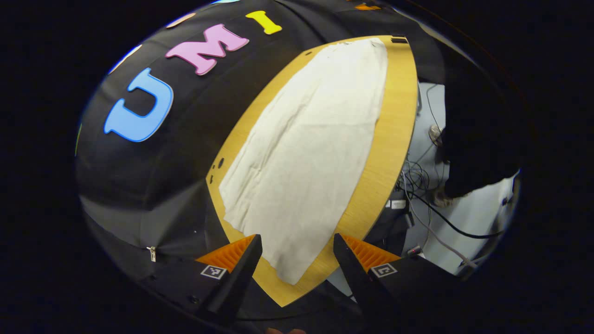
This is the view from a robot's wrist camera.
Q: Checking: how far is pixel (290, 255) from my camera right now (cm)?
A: Roughly 21cm
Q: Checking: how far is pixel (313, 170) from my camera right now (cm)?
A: Roughly 27cm
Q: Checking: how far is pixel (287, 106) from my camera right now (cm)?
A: Roughly 42cm
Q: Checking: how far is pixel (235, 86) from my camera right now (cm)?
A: Roughly 58cm
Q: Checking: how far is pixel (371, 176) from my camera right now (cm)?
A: Roughly 19cm
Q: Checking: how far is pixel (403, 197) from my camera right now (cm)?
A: Roughly 46cm
